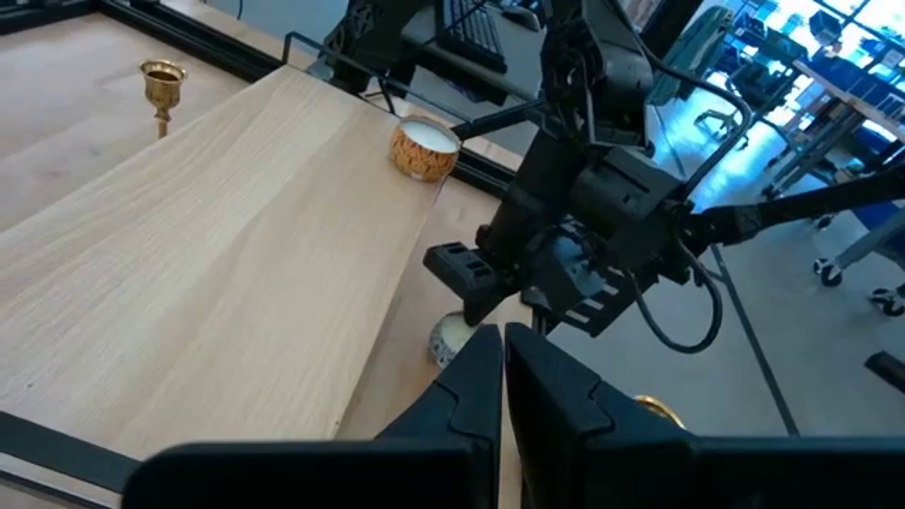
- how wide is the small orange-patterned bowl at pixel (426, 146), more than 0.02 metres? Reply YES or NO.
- YES
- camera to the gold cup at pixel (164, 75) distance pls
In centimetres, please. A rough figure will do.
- The depth is 36 centimetres.
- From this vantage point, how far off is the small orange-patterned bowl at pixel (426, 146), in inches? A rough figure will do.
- Roughly 16 inches.
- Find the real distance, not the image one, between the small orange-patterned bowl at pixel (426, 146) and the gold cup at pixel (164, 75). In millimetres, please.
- I get 216 millimetres.
